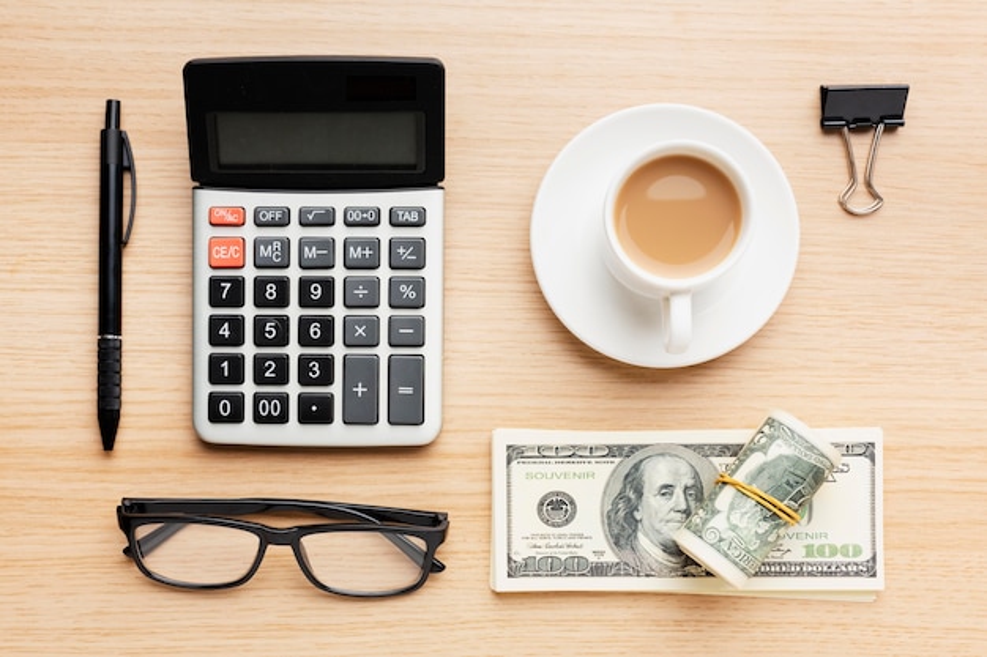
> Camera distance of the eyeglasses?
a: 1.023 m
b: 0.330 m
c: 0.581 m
c
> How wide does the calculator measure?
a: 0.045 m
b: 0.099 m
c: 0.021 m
b
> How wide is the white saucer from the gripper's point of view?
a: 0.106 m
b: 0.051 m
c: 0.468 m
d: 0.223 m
a
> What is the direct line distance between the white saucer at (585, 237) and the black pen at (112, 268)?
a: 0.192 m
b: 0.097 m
a
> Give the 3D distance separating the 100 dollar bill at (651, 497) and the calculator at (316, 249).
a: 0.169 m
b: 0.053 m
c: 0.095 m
a
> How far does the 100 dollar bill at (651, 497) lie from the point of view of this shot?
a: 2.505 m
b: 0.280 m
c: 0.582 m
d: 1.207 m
c
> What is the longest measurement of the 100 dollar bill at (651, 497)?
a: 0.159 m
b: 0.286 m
a
